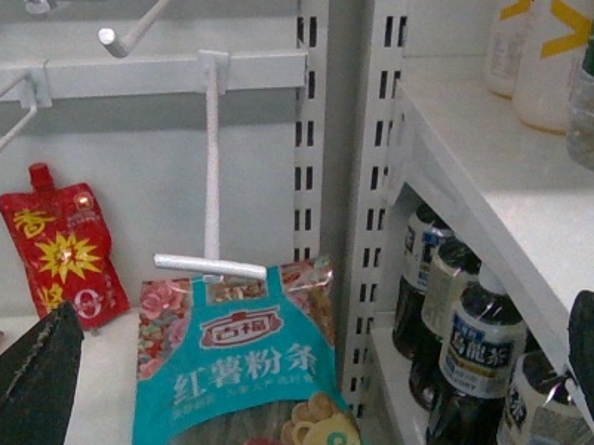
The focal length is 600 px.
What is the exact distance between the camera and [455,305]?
0.471 metres

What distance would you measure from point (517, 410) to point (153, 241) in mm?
356

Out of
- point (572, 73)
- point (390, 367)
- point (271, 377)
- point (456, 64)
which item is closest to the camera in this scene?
point (572, 73)

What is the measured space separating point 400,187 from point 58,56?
0.316 m

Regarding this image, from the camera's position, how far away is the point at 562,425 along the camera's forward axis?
0.384 m

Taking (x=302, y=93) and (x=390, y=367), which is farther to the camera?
(x=390, y=367)

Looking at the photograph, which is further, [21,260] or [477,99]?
[21,260]

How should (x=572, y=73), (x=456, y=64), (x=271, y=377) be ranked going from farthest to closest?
1. (x=456, y=64)
2. (x=271, y=377)
3. (x=572, y=73)

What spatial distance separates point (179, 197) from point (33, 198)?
0.438 feet

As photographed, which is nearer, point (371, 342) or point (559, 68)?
point (559, 68)

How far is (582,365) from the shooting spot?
10.0cm

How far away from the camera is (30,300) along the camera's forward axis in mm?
600

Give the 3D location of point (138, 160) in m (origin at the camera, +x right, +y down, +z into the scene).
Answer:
(-0.145, -0.057, 0.539)

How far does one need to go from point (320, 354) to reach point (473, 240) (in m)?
0.192

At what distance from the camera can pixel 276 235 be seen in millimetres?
615

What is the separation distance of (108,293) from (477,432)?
0.359 metres

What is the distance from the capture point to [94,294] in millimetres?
576

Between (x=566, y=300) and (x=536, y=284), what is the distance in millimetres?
20

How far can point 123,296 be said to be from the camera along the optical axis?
599mm

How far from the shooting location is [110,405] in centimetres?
51.4

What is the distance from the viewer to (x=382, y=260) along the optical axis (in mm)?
653

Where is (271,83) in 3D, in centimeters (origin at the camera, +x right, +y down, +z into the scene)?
(-2.1, -11.7, 49.5)

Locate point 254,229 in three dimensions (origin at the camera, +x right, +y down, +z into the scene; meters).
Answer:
(-0.044, 0.007, 0.605)
